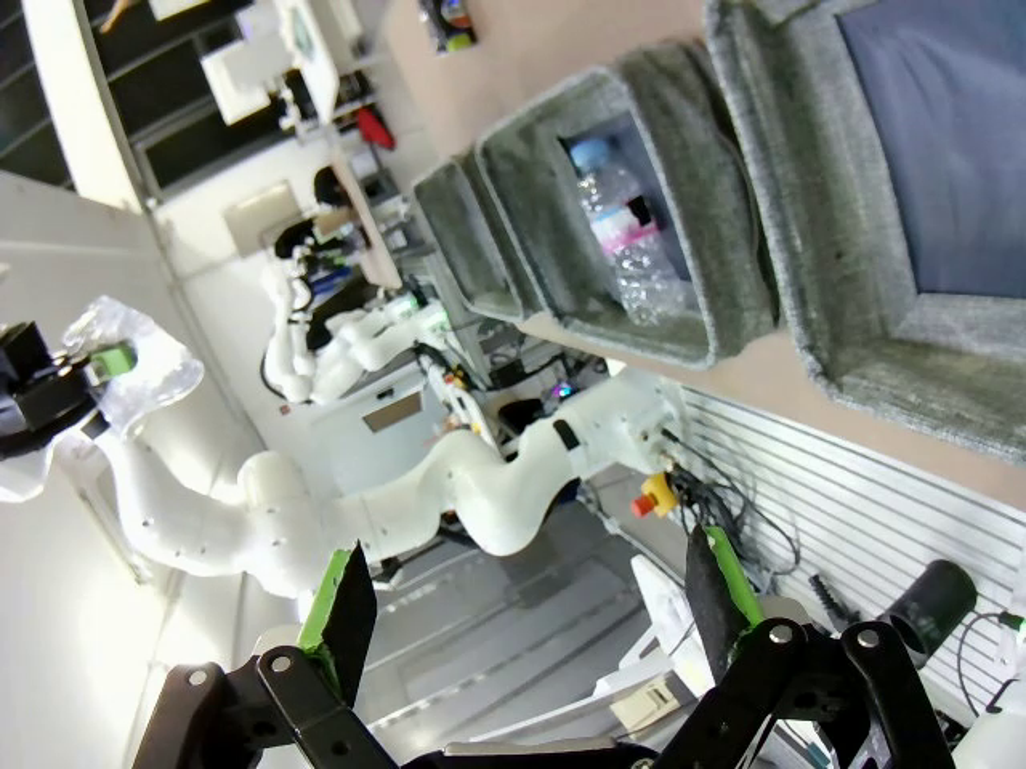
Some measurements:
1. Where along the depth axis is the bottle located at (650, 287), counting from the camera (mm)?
485mm.
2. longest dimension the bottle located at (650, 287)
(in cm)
17.2cm.
